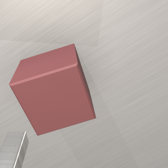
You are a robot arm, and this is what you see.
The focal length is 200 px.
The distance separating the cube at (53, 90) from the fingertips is 6.0 centimeters.
